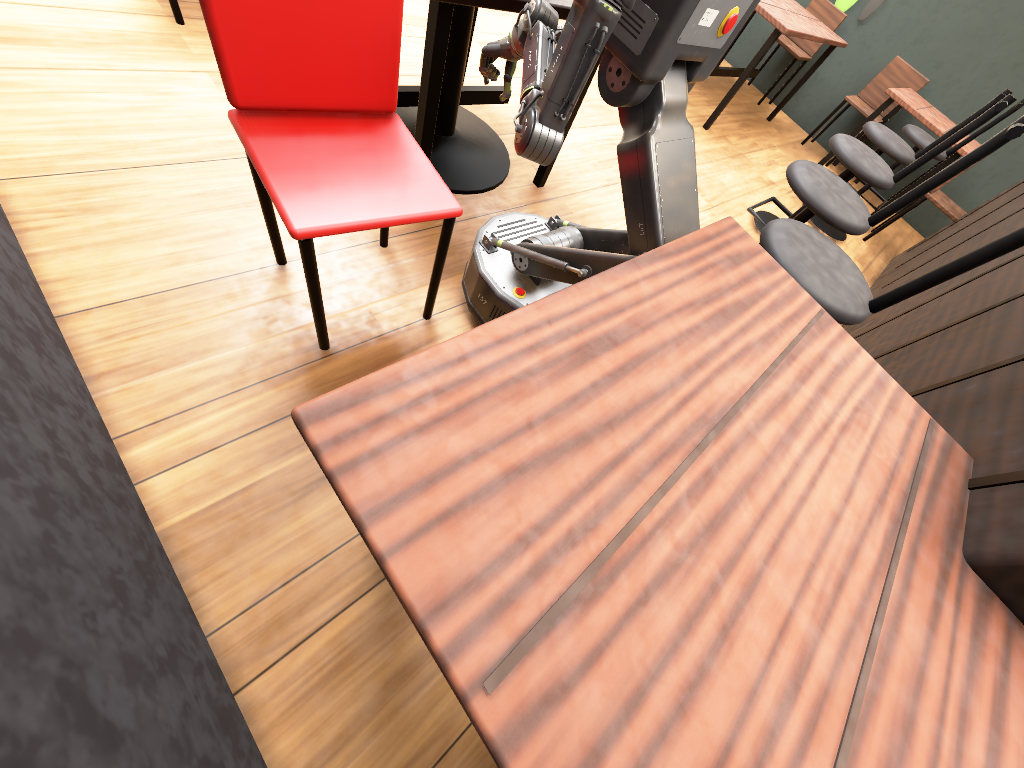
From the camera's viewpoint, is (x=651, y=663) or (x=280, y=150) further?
(x=280, y=150)

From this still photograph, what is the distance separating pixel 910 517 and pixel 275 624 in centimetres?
124.5

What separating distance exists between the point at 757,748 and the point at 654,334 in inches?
19.00

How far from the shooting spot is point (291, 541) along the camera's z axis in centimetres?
90.1

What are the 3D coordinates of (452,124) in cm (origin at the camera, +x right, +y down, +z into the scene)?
(-28.3, -123.5, 172.8)

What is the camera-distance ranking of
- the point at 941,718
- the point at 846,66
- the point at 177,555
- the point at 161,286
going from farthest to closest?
the point at 846,66 → the point at 161,286 → the point at 177,555 → the point at 941,718

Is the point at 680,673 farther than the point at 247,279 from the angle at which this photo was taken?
No

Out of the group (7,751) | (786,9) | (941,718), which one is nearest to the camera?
(7,751)

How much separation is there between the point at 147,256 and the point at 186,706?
3.884ft

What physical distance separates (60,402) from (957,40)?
21.547ft

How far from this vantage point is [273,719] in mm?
757

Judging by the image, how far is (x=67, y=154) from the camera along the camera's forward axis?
115.3cm

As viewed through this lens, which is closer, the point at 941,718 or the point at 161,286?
the point at 941,718

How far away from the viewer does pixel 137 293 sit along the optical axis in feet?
3.41

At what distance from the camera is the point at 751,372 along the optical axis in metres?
0.61

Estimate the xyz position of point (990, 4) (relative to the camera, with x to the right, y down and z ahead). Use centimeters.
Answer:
(420.3, -333.3, 318.9)

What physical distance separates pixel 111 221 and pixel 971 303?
298.5 centimetres

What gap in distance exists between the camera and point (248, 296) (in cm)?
114.4

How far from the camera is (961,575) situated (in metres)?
0.56

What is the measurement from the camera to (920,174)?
12.703ft

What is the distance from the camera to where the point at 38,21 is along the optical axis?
1.34 metres

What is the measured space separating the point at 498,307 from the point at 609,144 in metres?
1.98

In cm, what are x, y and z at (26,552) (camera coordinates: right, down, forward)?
(-62.3, 21.6, 46.6)
